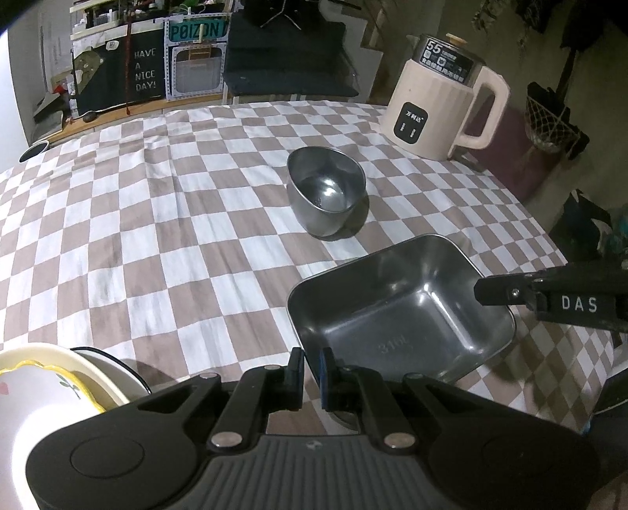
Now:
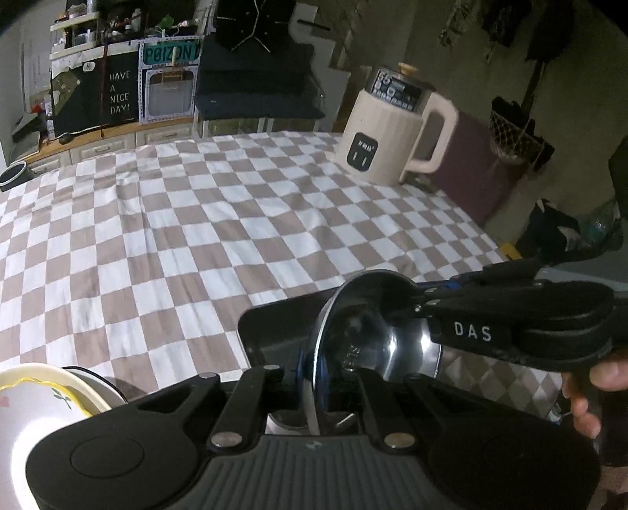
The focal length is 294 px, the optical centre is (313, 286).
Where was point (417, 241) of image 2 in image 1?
[470, 219]
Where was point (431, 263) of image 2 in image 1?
[485, 243]
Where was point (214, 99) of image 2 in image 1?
[244, 75]
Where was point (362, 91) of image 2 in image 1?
[409, 61]
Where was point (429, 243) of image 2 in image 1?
[482, 221]
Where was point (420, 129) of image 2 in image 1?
[470, 102]
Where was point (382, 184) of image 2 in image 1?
[430, 158]
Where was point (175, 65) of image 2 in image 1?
[203, 42]
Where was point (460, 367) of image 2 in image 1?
[517, 356]
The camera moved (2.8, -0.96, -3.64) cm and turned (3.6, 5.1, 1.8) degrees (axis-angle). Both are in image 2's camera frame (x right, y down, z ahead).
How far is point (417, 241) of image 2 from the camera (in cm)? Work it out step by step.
In image 1: (470, 219)
Lens distortion: too large to triangulate
Estimated depth ≈ 43.3 cm
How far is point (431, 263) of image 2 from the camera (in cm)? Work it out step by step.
In image 1: (485, 243)
Lens distortion: too large to triangulate
Estimated depth ≈ 40.9 cm
